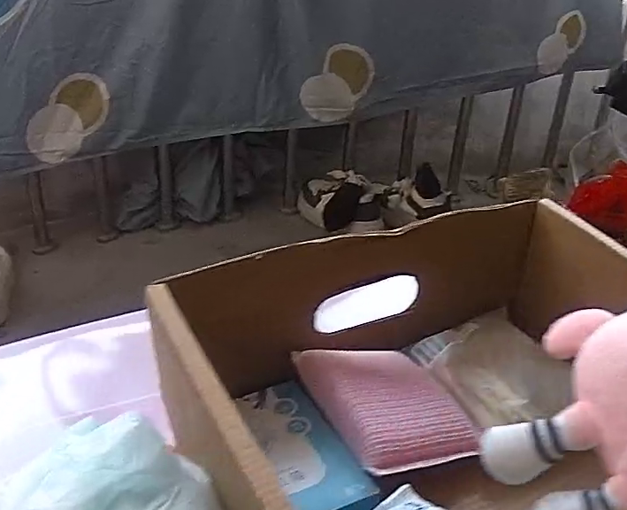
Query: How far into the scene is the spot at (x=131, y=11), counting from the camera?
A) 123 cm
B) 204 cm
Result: A
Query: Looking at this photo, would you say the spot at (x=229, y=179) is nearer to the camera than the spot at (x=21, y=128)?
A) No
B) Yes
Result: A
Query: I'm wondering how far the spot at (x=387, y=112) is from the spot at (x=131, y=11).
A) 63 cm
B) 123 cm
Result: A
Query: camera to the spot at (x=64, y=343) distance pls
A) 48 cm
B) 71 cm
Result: A
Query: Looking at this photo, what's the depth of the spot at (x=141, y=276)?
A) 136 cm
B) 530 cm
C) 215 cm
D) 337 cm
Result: A
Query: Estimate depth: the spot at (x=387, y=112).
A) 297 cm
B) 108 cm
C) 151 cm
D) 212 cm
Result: C
